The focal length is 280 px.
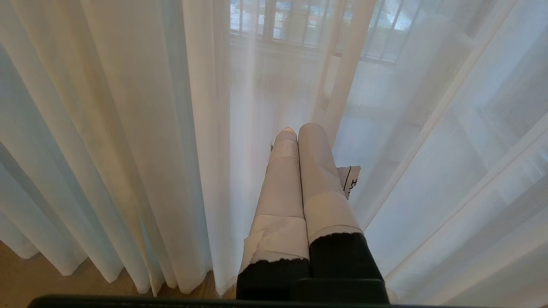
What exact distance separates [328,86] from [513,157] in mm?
385

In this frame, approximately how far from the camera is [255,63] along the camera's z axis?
458 millimetres

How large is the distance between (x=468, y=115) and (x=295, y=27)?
337 millimetres

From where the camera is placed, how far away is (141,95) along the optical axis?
0.466 metres

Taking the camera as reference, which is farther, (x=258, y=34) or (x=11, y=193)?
(x=11, y=193)

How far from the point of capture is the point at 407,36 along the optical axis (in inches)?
15.76

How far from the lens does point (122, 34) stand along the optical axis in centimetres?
39.5

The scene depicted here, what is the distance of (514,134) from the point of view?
48.5cm

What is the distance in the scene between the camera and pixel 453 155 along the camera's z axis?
538mm

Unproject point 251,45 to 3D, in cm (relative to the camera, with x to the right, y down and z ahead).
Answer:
(-3.9, -17.4, 43.8)

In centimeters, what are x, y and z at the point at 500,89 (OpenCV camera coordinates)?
(36.4, -10.6, 44.0)

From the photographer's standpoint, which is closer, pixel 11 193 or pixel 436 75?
pixel 436 75

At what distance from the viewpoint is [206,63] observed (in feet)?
1.441

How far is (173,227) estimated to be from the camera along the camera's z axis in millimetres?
751

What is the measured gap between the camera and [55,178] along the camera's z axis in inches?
26.00

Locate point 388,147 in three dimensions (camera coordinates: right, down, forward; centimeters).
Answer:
(21.6, -1.4, 52.6)

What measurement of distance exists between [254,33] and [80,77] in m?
0.290

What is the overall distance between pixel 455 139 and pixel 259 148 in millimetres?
379

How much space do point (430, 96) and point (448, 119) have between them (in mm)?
74

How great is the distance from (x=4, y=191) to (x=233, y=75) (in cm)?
81.1

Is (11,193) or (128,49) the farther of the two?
(11,193)
